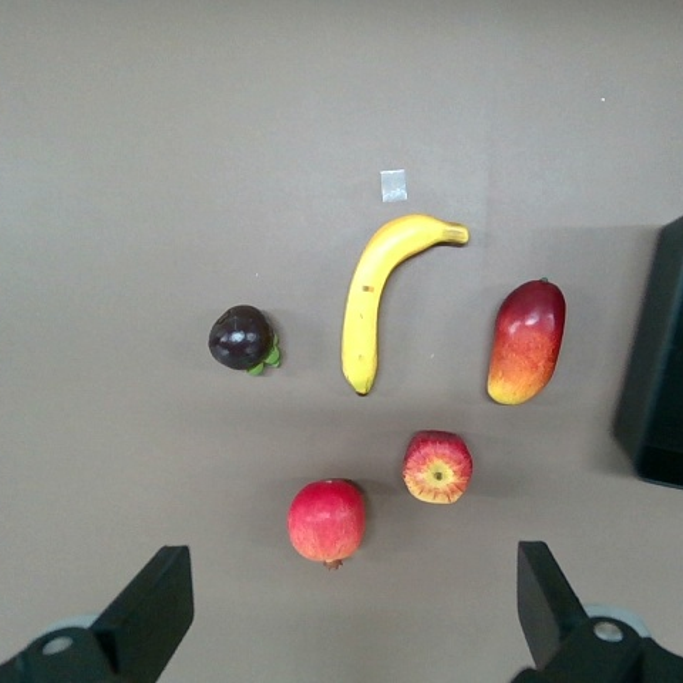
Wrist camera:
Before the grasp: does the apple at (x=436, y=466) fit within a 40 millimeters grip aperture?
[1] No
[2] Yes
1
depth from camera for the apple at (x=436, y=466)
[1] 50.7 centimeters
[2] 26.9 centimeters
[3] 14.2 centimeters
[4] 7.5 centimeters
1
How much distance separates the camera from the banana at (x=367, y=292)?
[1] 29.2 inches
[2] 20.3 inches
2
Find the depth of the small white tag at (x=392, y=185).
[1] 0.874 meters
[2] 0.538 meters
2
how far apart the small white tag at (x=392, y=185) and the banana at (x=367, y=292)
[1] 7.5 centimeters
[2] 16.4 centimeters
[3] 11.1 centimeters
3
